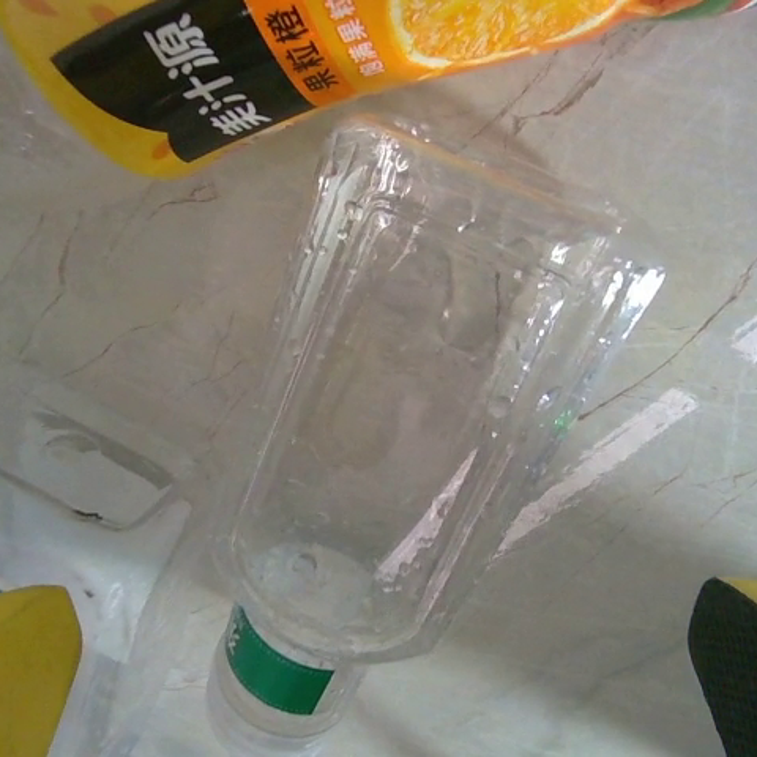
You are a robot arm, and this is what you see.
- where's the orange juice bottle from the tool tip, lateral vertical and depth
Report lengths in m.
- Left 0.036 metres, then up 0.072 metres, then forward 0.040 metres
